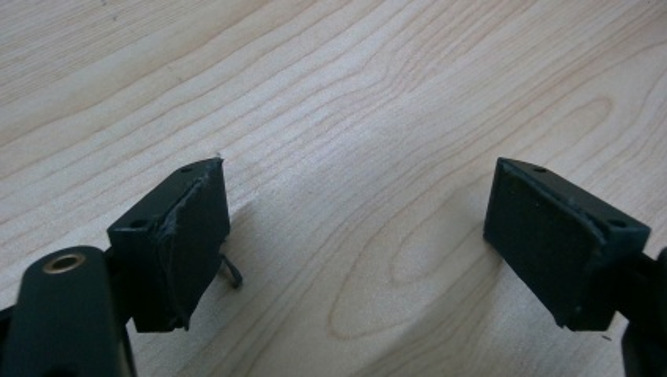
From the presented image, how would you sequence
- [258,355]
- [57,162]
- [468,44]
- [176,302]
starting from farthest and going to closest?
[468,44] → [57,162] → [258,355] → [176,302]

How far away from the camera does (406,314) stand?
9.1 centimetres

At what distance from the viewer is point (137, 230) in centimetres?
6.0

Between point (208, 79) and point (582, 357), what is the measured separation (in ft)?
0.470

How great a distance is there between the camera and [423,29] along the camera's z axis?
13.6 cm

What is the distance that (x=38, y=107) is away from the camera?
11.9 cm

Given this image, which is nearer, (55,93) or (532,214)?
(532,214)

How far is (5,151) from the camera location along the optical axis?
0.111 m

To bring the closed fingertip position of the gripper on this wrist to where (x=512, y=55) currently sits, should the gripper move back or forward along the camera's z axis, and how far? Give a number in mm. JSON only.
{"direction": "forward", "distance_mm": 19}

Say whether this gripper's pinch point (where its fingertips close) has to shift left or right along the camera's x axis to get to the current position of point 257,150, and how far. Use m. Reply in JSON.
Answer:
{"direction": "left", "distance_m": 0.035}

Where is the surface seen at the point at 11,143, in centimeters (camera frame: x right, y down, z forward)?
(-10.7, -1.5, 11.3)

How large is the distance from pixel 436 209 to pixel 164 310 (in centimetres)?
7.7

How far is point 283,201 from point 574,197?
73mm

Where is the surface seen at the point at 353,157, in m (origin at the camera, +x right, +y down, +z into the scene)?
(0.006, -0.010, 0.111)

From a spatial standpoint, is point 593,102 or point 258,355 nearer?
point 258,355

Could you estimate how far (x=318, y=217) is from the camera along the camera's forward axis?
10.3 centimetres

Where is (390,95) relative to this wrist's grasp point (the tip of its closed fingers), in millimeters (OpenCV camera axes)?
(11, -36, 11)

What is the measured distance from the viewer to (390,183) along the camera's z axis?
4.23 inches

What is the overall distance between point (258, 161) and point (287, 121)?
0.057 feet

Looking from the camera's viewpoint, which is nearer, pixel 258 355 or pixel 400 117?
pixel 258 355

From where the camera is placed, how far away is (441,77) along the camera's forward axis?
126 mm

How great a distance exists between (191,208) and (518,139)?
10.4 centimetres

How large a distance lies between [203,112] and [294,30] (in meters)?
0.050

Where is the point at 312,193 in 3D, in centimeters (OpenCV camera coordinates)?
(-0.7, 0.2, 10.6)

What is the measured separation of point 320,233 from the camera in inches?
3.96

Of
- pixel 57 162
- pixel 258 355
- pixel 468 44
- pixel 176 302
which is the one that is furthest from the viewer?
pixel 468 44

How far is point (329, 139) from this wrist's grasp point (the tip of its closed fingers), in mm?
22
